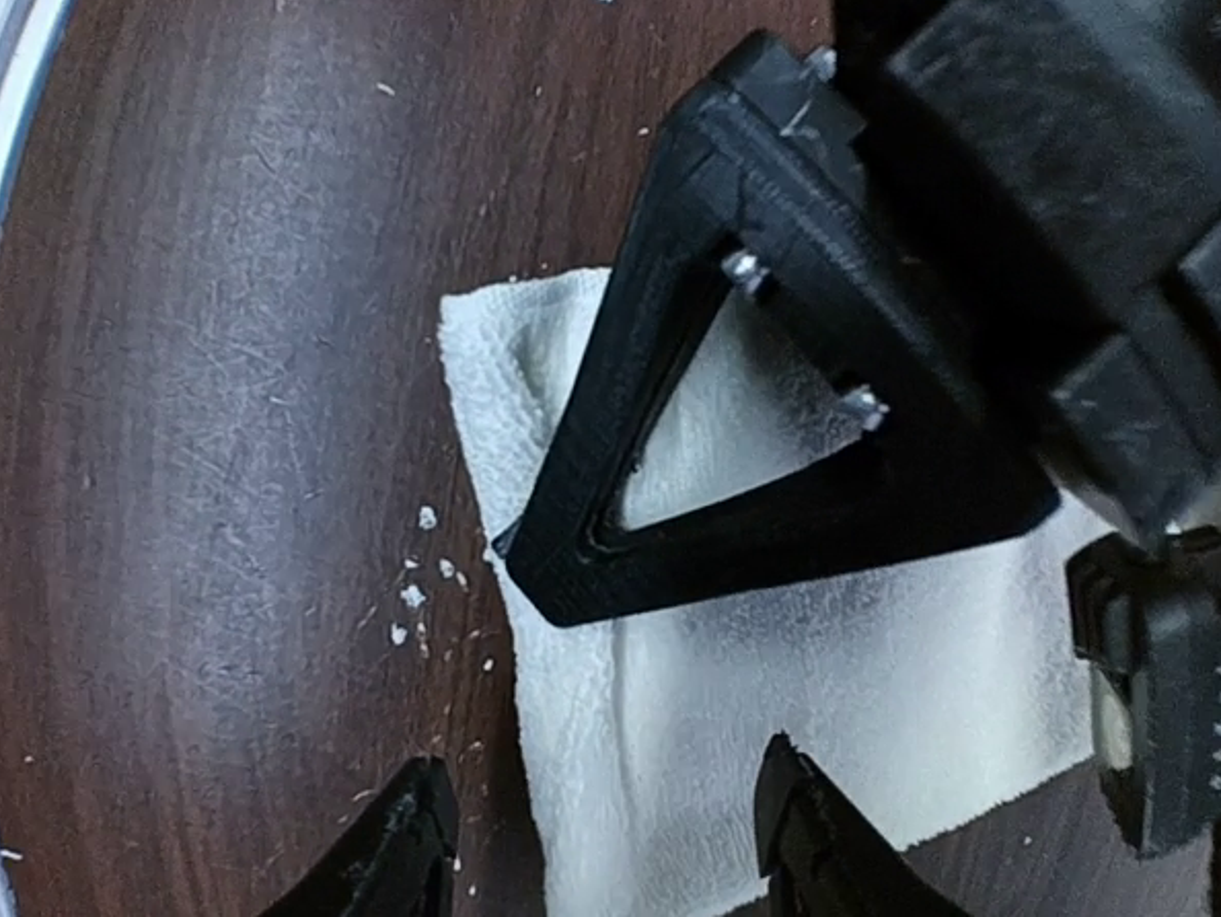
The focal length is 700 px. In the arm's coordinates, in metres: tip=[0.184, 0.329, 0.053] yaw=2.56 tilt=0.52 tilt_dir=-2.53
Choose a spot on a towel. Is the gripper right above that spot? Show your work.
Towel: at (928, 679)
Where the gripper would land: (574, 718)
Offset right in the image ≈ 0.079 m
Offset up in the image ≈ -0.002 m
Image right, in the arm's axes = (cos(yaw), sin(yaw)) = (cos(2.56), sin(2.56)) = (-0.836, 0.549)
Image up, in the arm's axes = (-sin(yaw), cos(yaw)) = (-0.549, -0.836)
Move = offset right * image right + offset up * image up = 0.079 * (-0.836, 0.549) + (-0.002) * (-0.549, -0.836) = (-0.065, 0.045) m
New position = tip + move = (0.184, 0.329) + (-0.065, 0.045) = (0.119, 0.374) m
Length of the move = sqrt((-0.065)^2 + 0.045^2) = 0.079 m
Lined up (within 0.02 m)? 0.079 >= 0.02, so no
